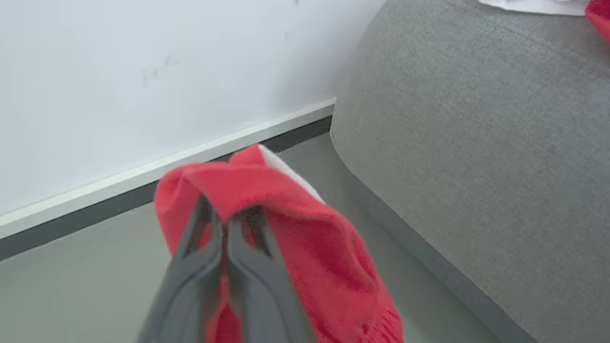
Operator: Looking at this photo, would you say the point at column 478, row 222 is nearer to the camera than the point at column 130, row 163?
1) Yes
2) No
Robot: 1
Operator: I want the one farther from the camera, the point at column 422, row 280 or the point at column 572, row 153.
1) the point at column 572, row 153
2) the point at column 422, row 280
Robot: 2
Operator: Say the depth of the point at column 519, row 193.
1) 0.366 m
2) 0.659 m
Robot: 1
